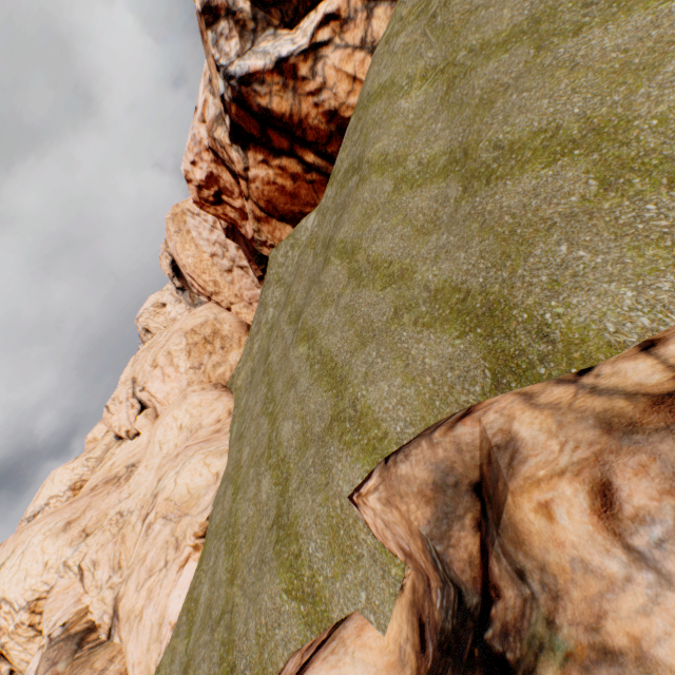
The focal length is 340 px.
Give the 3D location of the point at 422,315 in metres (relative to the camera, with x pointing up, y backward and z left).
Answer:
(0.46, -7.15, -1.80)

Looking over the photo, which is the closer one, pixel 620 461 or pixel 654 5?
pixel 620 461

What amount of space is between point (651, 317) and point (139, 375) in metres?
43.8

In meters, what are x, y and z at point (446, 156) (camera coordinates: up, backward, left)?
(4.64, -8.66, -2.80)

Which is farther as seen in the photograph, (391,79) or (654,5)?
(391,79)

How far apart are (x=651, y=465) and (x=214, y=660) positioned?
10.7 m

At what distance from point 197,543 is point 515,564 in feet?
46.8

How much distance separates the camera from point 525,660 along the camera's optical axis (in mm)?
2643

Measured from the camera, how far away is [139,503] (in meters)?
20.8

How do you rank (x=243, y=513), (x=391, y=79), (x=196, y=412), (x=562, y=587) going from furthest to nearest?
(x=196, y=412) > (x=391, y=79) > (x=243, y=513) > (x=562, y=587)

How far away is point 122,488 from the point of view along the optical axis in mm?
30469

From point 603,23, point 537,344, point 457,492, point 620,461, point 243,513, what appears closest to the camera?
point 620,461

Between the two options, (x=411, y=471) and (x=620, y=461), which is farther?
(x=411, y=471)

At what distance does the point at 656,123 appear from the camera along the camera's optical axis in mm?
4566

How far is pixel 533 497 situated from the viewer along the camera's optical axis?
2.91 m

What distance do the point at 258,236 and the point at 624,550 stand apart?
31.4m

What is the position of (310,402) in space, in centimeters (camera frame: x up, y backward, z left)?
(-187, -971, 77)

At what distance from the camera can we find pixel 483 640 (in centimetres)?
310

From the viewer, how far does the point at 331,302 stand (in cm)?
1102

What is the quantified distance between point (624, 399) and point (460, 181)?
249 inches

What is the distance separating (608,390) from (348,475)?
4880 millimetres

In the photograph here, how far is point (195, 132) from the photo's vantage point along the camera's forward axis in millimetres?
27812

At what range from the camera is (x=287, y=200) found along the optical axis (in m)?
25.8
